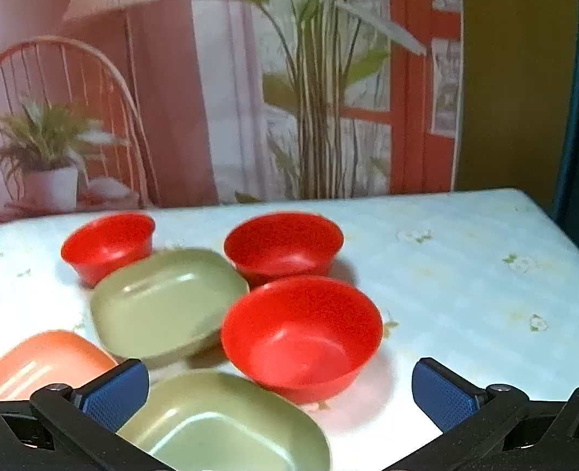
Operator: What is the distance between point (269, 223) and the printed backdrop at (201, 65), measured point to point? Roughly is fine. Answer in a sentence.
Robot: The actual distance between point (269, 223) and the printed backdrop at (201, 65) is close to 30 cm.
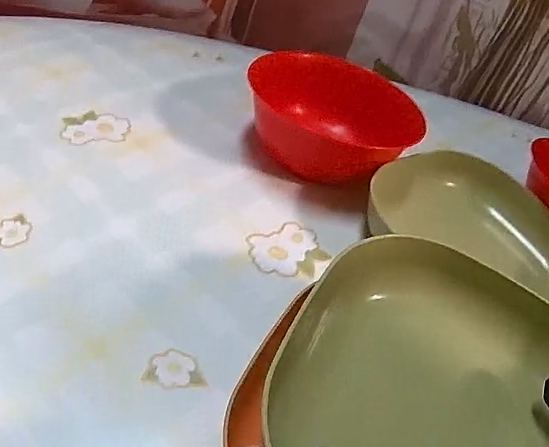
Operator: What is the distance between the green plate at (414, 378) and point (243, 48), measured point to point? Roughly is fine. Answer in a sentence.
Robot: The actual distance between the green plate at (414, 378) and point (243, 48) is close to 37 cm.
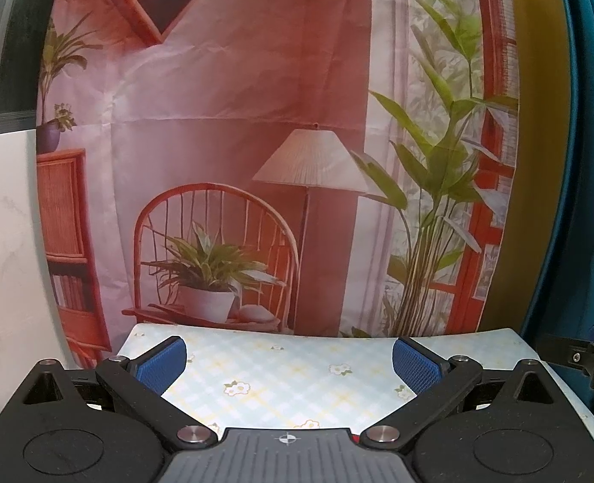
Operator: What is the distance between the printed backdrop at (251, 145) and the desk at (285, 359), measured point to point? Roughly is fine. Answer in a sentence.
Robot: The actual distance between the printed backdrop at (251, 145) and the desk at (285, 359) is close to 44 cm.
